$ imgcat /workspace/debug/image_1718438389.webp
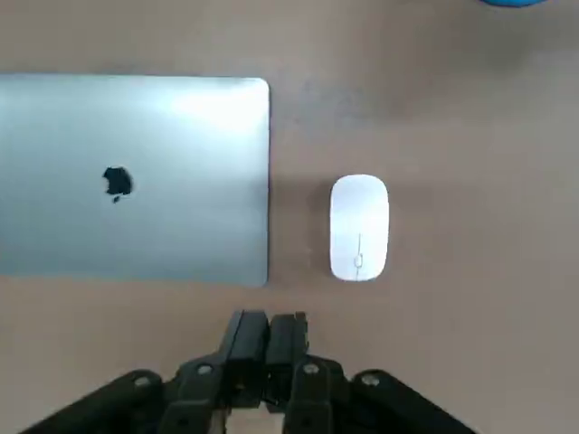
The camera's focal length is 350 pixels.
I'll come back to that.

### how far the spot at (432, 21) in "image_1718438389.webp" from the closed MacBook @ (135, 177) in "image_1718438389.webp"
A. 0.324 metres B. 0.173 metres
A

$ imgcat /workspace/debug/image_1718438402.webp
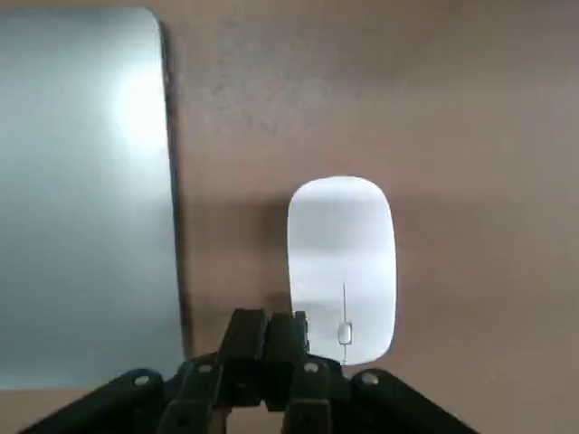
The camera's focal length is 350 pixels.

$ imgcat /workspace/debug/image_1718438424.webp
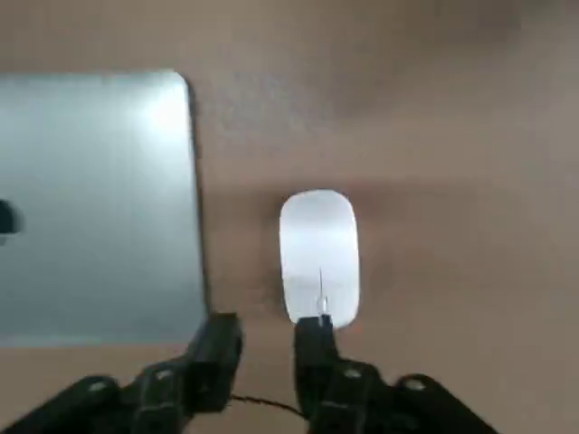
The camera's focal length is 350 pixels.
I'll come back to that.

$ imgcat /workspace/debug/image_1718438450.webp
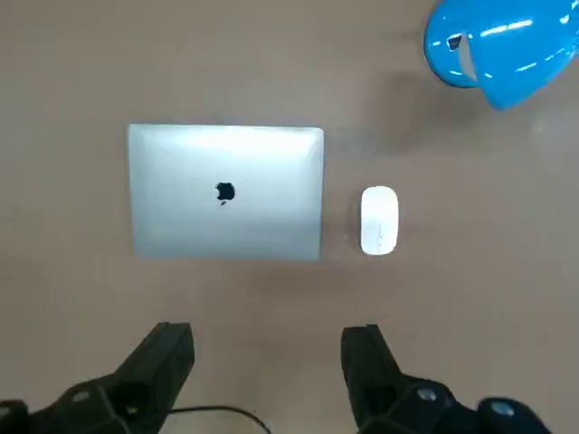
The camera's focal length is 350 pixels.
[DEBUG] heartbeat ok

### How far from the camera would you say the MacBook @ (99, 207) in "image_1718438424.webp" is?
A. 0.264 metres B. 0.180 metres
A

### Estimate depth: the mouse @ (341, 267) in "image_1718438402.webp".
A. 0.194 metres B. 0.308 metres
A

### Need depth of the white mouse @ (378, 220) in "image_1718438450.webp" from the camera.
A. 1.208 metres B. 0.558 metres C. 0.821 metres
B

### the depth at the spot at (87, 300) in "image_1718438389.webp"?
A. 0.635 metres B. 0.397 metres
B

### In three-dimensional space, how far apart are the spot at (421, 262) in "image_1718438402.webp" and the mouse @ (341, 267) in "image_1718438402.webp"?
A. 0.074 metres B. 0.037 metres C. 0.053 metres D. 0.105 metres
C

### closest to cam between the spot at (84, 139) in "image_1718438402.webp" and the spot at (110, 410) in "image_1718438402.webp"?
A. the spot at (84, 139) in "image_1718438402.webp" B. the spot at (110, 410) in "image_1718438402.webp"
B

